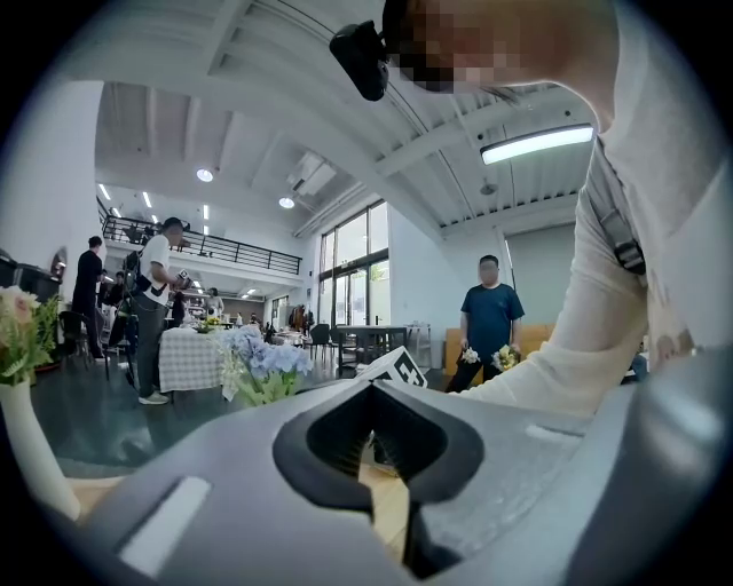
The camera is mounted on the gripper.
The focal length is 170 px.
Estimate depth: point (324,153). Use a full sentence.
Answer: Point (324,153) appears at a camera distance of 135.4 cm.
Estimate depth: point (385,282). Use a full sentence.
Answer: Point (385,282) appears at a camera distance of 432.2 cm.
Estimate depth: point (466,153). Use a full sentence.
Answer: Point (466,153) appears at a camera distance of 145.3 cm.
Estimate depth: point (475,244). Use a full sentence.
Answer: Point (475,244) appears at a camera distance of 271.4 cm.
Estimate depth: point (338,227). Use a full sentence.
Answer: Point (338,227) appears at a camera distance of 579.6 cm.
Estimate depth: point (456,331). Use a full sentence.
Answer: Point (456,331) appears at a camera distance of 260.8 cm.
